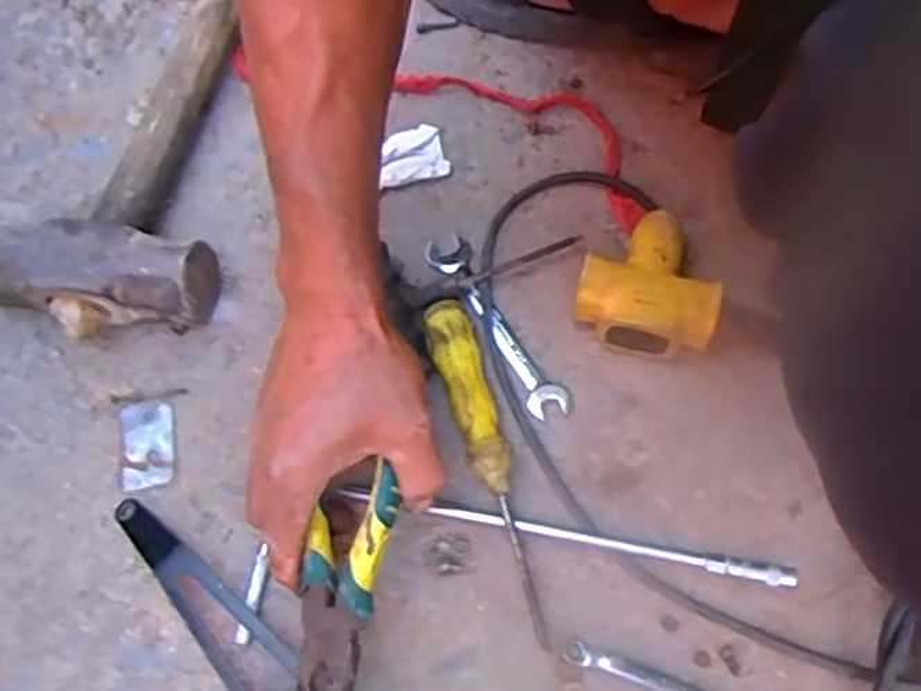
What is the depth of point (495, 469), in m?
0.434
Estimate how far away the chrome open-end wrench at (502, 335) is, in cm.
49.2
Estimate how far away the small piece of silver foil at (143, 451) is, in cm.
47.7
